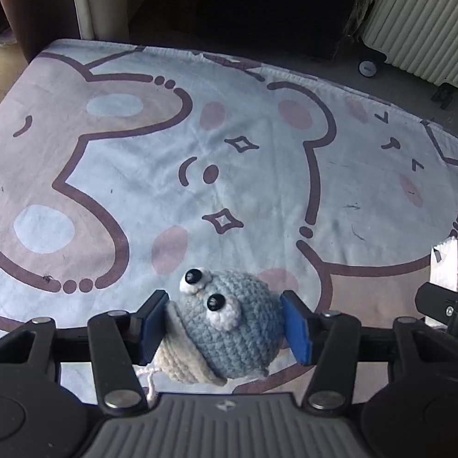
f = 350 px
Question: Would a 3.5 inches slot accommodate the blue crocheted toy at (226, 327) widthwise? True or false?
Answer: True.

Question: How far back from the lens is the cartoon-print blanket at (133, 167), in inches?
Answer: 13.1 inches.

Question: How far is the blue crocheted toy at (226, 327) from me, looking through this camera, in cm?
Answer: 12.1 centimetres.

